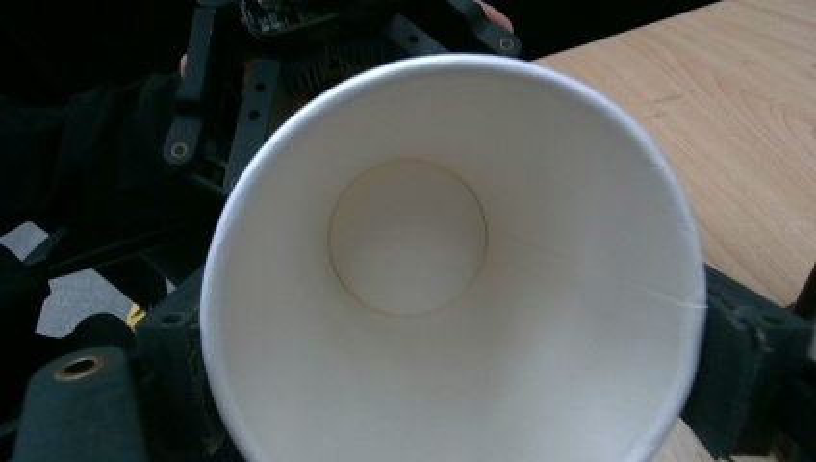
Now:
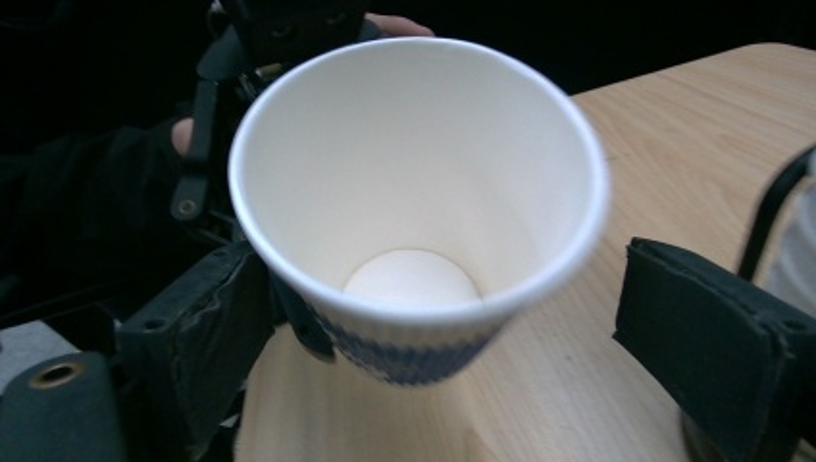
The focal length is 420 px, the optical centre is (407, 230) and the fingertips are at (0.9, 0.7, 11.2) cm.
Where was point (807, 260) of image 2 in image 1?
out of view
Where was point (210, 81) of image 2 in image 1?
[208, 9]
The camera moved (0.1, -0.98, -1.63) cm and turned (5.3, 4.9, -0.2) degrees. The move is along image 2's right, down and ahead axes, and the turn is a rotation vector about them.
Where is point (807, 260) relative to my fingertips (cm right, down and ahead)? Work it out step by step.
Match in image 1: out of view, so can't triangulate
Depth ≈ 11.9 cm
Right of the camera ≈ 11.5 cm
Down from the camera ≈ 0.9 cm
Offset = (right, down, depth) − fingertips = (11.5, 0.9, 11.9) − (0.9, 0.7, 11.2) = (10.6, 0.2, 0.7) cm
Between the fingers? no
